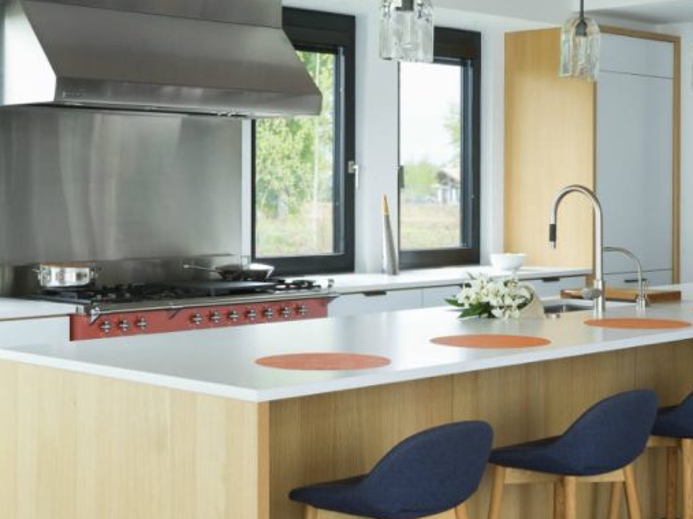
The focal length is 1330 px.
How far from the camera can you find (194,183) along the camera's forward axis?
676 centimetres

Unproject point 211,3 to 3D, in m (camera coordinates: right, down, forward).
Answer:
(-0.64, -1.22, 6.40)

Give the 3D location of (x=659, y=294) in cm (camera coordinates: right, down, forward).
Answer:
(131, 15, 556)

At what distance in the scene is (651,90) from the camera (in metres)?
8.51

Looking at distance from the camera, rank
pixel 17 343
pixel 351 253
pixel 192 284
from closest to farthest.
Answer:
pixel 17 343
pixel 192 284
pixel 351 253

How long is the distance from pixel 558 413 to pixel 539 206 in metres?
4.04

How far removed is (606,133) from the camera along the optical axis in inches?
323

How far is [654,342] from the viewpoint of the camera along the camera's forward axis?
4.39 metres

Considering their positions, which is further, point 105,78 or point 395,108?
point 395,108

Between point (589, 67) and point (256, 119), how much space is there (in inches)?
114

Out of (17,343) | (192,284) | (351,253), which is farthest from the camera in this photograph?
(351,253)

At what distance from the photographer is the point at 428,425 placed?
13.0ft

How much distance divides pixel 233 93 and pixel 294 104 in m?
0.40

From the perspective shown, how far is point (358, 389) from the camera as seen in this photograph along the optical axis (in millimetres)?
3726

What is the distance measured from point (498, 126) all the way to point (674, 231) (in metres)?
1.38

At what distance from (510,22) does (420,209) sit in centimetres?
124

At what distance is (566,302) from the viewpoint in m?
5.44

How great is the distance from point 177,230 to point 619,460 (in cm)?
343

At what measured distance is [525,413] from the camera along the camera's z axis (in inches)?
171

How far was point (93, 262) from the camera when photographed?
6.34m

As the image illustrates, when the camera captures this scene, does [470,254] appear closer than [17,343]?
No

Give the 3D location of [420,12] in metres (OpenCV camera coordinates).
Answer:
(0.21, -0.69, 3.74)
